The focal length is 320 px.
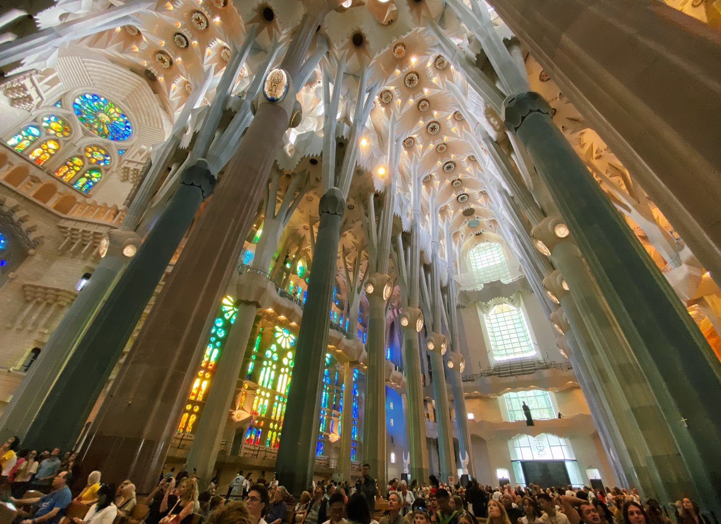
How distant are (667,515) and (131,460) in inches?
256

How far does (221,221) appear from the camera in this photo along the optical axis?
480 cm

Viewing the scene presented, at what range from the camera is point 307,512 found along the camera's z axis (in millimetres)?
3668

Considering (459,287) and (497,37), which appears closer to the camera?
(497,37)

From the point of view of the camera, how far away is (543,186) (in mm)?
9125

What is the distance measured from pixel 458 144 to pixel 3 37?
1830 cm

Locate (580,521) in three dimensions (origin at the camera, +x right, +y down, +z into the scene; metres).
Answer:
(1.93, 2.27, 2.80)

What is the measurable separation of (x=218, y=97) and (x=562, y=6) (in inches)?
385

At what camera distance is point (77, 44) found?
15.8 m

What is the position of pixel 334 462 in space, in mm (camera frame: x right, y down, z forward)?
(-1243, 9531, 15164)

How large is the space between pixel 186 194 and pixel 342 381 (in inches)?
563

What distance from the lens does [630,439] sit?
719cm

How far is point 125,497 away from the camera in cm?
292

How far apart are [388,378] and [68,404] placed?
14.7 meters

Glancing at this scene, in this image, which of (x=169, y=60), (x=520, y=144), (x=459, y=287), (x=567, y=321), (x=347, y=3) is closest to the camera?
(x=520, y=144)

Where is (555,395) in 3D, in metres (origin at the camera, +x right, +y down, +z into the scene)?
(11.62, 7.95, 19.09)

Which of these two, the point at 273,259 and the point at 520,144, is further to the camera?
the point at 273,259

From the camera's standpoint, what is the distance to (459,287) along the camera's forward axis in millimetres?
24406

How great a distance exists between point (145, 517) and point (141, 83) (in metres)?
22.4

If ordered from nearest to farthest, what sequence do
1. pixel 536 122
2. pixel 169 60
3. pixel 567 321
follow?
1. pixel 536 122
2. pixel 567 321
3. pixel 169 60

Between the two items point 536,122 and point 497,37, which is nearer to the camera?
point 536,122

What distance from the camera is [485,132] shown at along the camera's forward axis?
12.6m

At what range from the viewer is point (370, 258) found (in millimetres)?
13039
